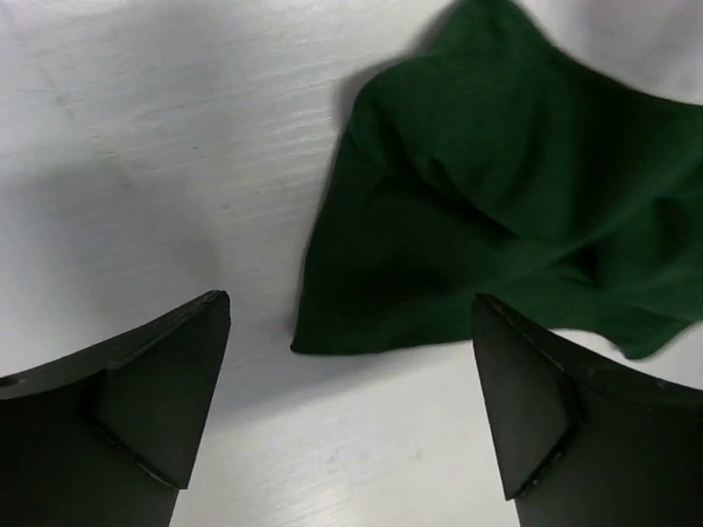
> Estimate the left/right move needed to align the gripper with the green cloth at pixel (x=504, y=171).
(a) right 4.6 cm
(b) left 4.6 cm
(a) right 4.6 cm
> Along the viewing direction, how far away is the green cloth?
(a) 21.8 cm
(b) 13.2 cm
(b) 13.2 cm
